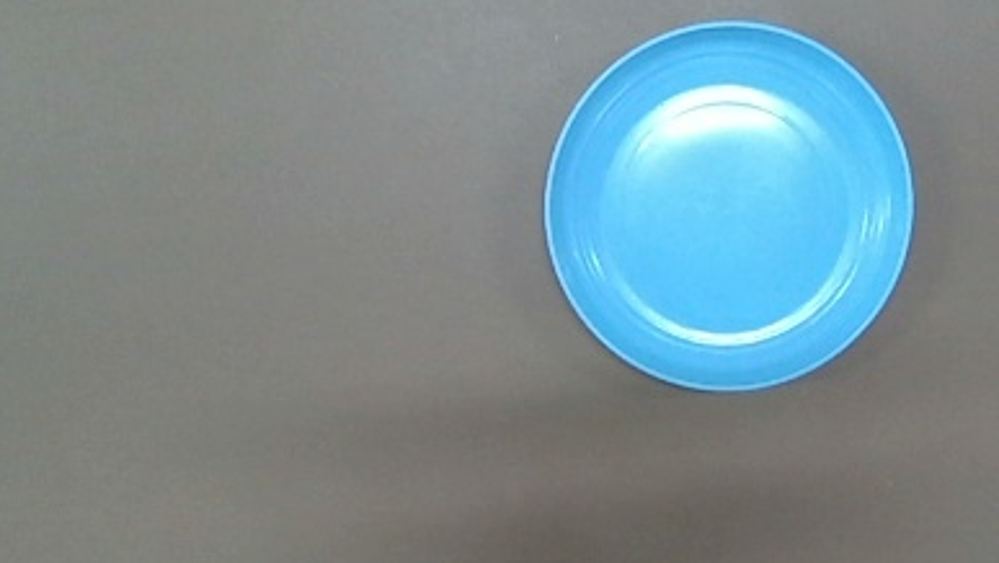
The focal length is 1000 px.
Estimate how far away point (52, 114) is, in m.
0.548
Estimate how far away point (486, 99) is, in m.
0.550
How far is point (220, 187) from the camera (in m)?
0.556
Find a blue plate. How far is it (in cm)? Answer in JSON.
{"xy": [731, 207], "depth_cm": 55.5}
